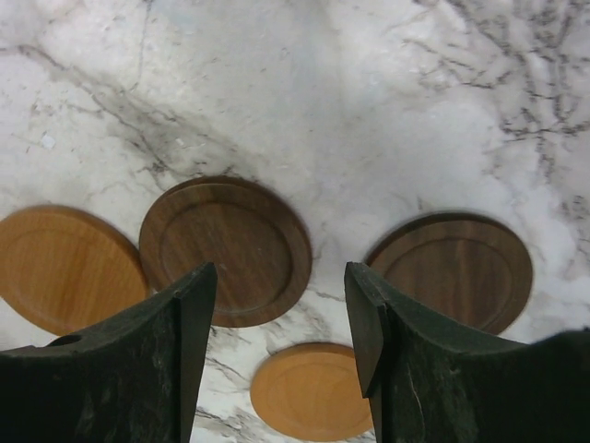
For the fingers to line up with the ringed brown coaster at [226, 221], the hand should shift 0.027 m left.
The approach depth from the fingertips to the ringed brown coaster at [226, 221] is about 0.032 m.
